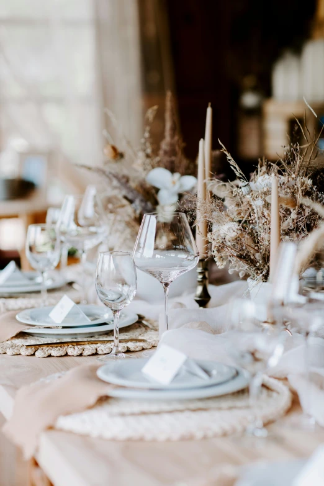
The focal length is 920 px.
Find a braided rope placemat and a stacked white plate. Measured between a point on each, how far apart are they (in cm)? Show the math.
Braided rope placemat: at (178, 415), depth ≈ 142.4 cm
Stacked white plate: at (179, 384), depth ≈ 146.0 cm
Gap across the image ≈ 4.2 cm
Depth gap = 146.0 - 142.4 = 3.6 cm
Straight-line distance = sqrt(gap across the image^2 + depth gap^2) = sqrt(4.2^2 + 3.6^2) = 5.5 cm
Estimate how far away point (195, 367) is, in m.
1.520
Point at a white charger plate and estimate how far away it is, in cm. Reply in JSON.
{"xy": [179, 393], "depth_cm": 144.0}
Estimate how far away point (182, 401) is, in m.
1.459
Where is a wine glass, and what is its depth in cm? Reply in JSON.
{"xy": [254, 351], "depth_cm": 137.7}
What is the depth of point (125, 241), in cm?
253.0
